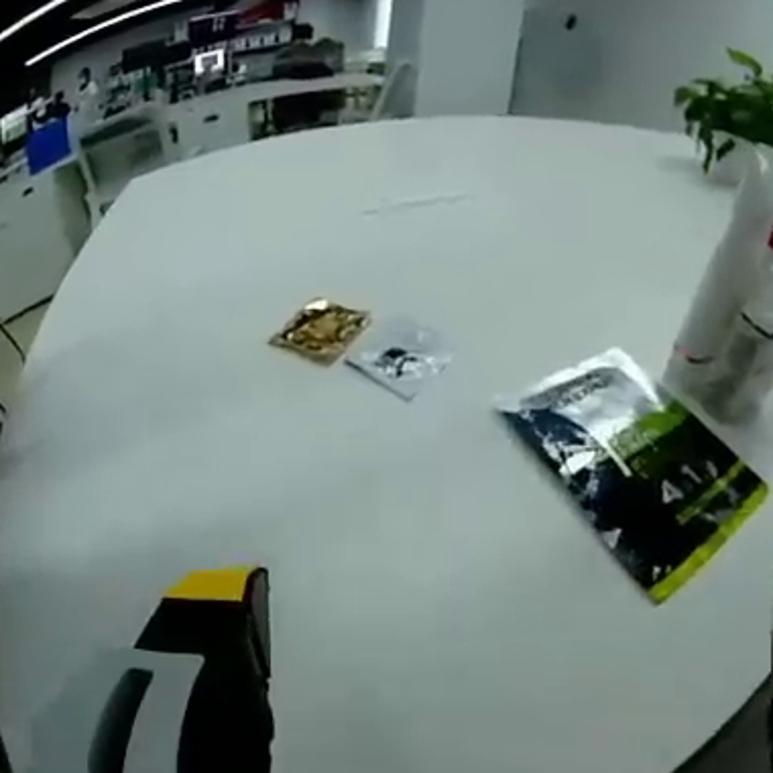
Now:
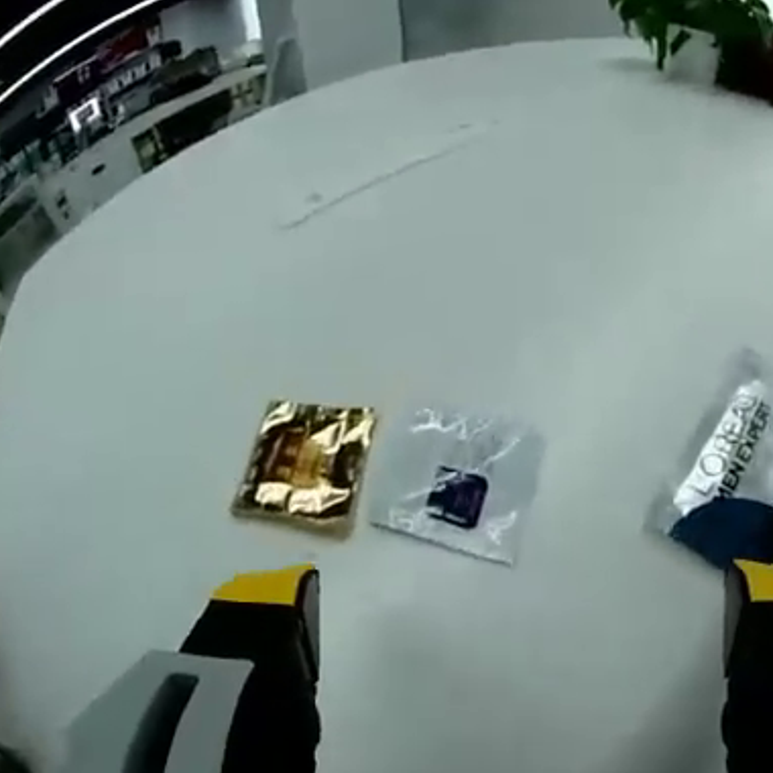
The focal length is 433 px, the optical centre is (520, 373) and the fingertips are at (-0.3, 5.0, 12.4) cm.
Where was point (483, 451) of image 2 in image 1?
[420, 346]
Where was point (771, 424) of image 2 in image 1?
[608, 387]
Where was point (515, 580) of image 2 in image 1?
[406, 405]
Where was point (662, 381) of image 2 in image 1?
[546, 346]
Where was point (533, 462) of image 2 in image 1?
[445, 358]
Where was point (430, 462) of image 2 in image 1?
[390, 342]
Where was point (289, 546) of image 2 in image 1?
[295, 362]
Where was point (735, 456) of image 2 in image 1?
[570, 393]
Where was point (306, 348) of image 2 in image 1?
[347, 279]
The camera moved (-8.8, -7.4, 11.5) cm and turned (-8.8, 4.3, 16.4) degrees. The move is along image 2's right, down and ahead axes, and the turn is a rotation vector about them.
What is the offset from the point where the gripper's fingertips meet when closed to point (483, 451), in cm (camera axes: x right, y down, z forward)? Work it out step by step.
Match in image 1: (420, 346)
Lens distortion: small
With the camera's turn undone = (420, 346) rotated by (8.8, -4.3, -16.4) degrees = (370, 313)
Parallax in y = 313 - 451 = -138 px
Pixels from centre = 313 - 373 = -60 px
Depth = (focal length · move down - pixels from centre · move ahead) / parallax = (433 · (-7.4) - (-60) · 11.5) / (-138) = (-3204.2 - (-690)) / (-138) = -2514.2 / (-138) = 18.2 cm
Right of the camera = (x - centre x) · depth / focal length = (483 - 520) · 18.2 / 433 = -1.6 cm
Down from the camera = (y - centre y) · depth / focal length = (451 - 373) · 18.2 / 433 = 3.3 cm
From the fingertips = (right, down, depth) - fingertips = (-1.6, 3.3, 18.2) - (-0.3, 5.0, 12.4) = (-1.3, -1.7, 5.8) cm
Between the fingers? no
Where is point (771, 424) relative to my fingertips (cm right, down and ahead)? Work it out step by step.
Match in image 1: (608, 387)
Lens distortion: too large to triangulate
Estimated depth ≈ 18.8 cm
Right of the camera ≈ 12.5 cm
Down from the camera ≈ 2.5 cm
From the fingertips = (right, down, depth) - fingertips = (12.5, 2.5, 18.8) - (-0.3, 5.0, 12.4) = (12.8, -2.5, 6.4) cm
Between the fingers? no
